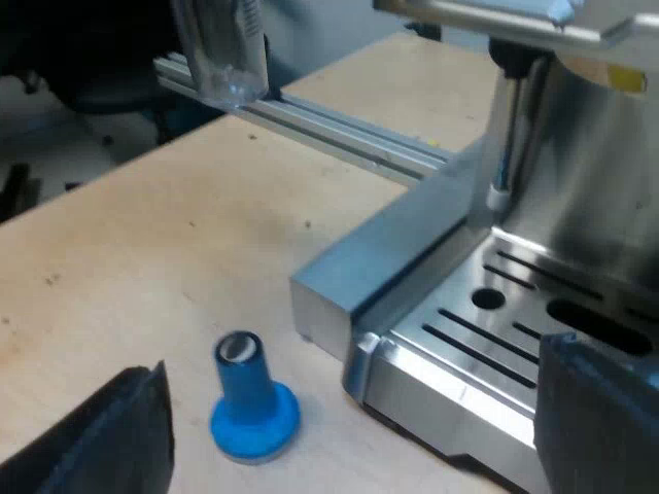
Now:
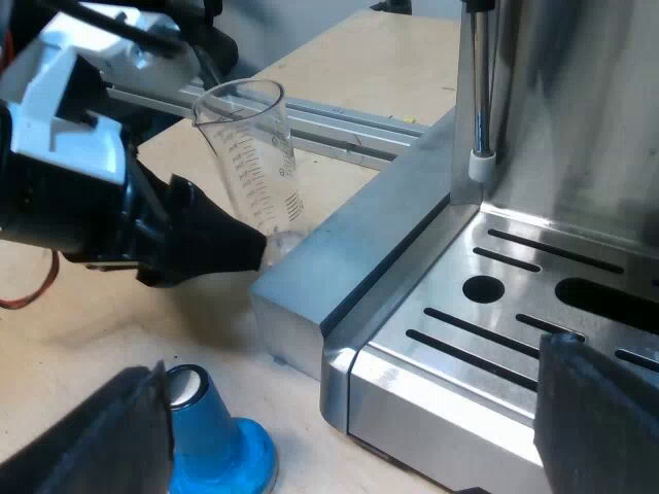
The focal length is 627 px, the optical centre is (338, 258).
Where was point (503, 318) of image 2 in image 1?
[501, 324]
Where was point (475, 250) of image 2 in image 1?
[484, 266]
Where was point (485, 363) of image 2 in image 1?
[484, 358]
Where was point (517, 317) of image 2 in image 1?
[513, 324]
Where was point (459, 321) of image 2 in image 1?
[466, 322]
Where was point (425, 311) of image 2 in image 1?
[439, 311]
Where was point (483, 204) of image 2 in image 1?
[493, 228]
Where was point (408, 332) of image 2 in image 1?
[424, 327]
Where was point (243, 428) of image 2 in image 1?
[277, 390]
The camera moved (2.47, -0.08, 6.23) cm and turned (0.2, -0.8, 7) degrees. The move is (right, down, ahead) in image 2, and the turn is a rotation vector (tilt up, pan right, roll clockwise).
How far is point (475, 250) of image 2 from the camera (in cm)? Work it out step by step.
Match in image 1: (484, 266)
Lens distortion: small
Corrected for the turn = (484, 266) rotated by (-0.2, 0.8, -7) degrees = (493, 250)
Shift in x = 493 - 475 = 18 px
Pixels from centre = 493 - 338 = 155 px
Depth = (focal length * move right - pixels from centre * move ahead) / shift = (627 * 2.47 - 155 * 6.23) / 18 = (1548.69 - 965.65) / 18 = 583.04 / 18 = 32.4 cm
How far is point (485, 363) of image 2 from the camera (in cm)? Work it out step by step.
Match in image 1: (484, 358)
Lens distortion: small
Corrected for the turn = (484, 358) rotated by (-0.2, 0.8, -7) degrees = (505, 341)
Shift in y = 341 - 363 = -22 px
Pixels from centre = 341 - 258 = 83 px
Depth = (focal length * move down - pixels from centre * move ahead) / shift = (627 * (-0.08) - 83 * 6.23) / (-22) = (-50.16 - 517.09) / (-22) = -567.25 / (-22) = 25.8 cm
